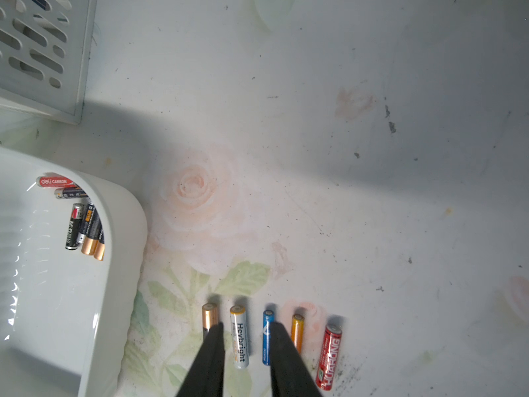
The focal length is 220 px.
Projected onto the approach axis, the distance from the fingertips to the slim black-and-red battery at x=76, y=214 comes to 125 millimetres.
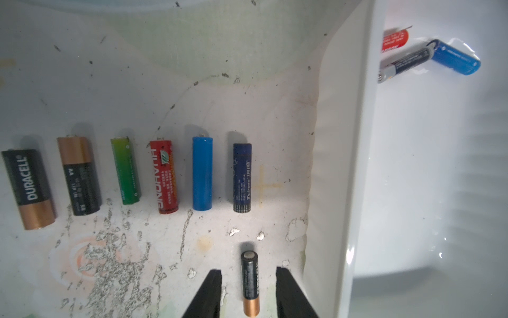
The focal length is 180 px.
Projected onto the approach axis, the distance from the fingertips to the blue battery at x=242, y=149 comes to 53 millimetres.
